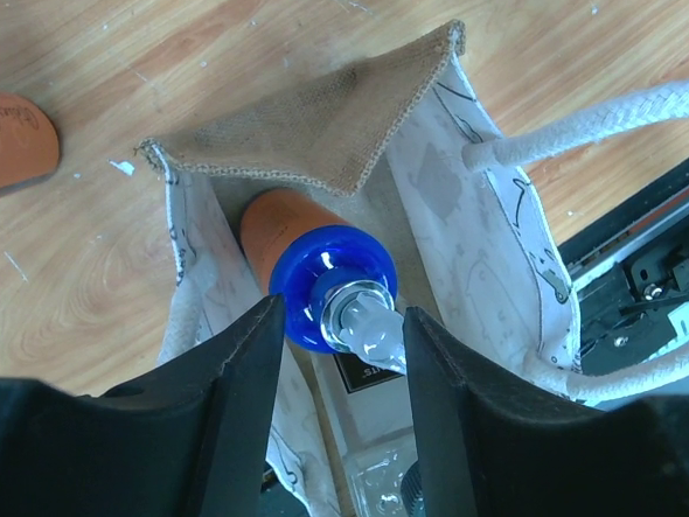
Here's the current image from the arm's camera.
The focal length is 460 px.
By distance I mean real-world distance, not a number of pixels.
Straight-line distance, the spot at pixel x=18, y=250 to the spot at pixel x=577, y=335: 32 centimeters.
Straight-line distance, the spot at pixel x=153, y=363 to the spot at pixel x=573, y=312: 27 centimeters.
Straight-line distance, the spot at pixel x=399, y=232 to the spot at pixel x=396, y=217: 1 centimeter.
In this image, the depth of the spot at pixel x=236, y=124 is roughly 29 centimeters.
